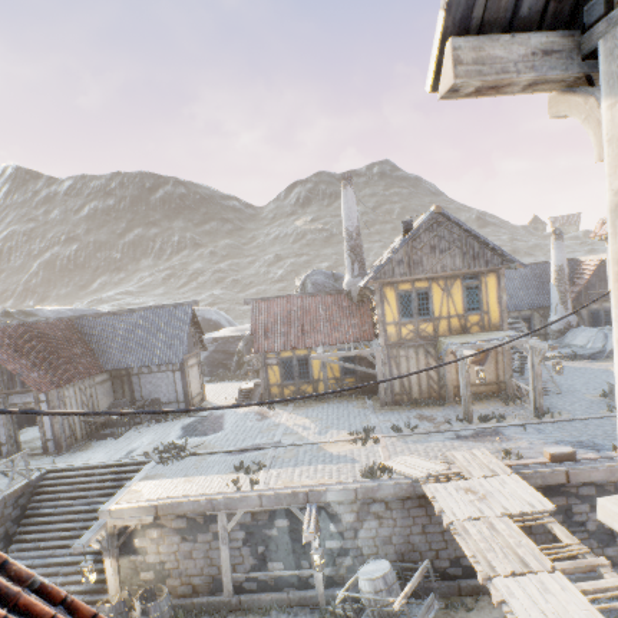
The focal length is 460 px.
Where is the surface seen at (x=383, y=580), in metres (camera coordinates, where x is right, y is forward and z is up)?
(1.86, 11.06, -6.81)

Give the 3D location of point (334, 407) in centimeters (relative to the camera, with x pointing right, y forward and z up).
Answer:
(127, 2263, -502)

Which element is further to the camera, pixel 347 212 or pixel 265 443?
pixel 347 212

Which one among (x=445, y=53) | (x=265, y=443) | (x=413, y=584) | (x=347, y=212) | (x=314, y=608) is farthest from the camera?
(x=347, y=212)

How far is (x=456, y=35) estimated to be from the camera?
2770 millimetres

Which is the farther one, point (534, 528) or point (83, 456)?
point (83, 456)

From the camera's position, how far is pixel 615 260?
8.50 ft

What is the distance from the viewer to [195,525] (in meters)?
13.6

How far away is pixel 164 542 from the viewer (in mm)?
13611

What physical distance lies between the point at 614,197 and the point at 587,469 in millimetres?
13002

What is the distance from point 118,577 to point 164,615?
219 cm

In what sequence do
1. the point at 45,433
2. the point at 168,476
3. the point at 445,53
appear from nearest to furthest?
the point at 445,53 → the point at 168,476 → the point at 45,433

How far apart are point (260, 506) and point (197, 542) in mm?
2314

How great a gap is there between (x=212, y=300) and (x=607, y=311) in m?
57.4

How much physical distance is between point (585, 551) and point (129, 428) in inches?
792

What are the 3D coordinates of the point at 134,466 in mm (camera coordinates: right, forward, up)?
(-6912, 17671, -6275)

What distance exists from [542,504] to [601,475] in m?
3.44

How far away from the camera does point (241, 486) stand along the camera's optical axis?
14.1m

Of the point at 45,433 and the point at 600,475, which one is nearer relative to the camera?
the point at 600,475

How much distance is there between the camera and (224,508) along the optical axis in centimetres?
1340

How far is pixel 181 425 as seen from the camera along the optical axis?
22.6 meters

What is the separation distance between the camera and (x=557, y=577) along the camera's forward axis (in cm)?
800

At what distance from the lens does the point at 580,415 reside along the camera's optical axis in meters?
17.4
